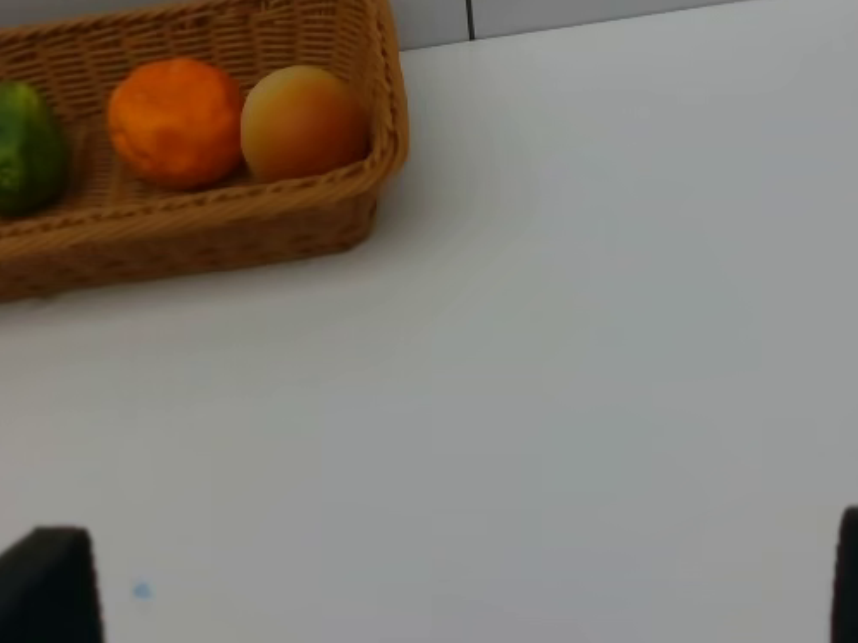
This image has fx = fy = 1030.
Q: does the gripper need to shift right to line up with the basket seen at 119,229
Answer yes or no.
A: no
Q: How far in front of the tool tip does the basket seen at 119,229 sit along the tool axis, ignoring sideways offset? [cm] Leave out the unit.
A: 36.7
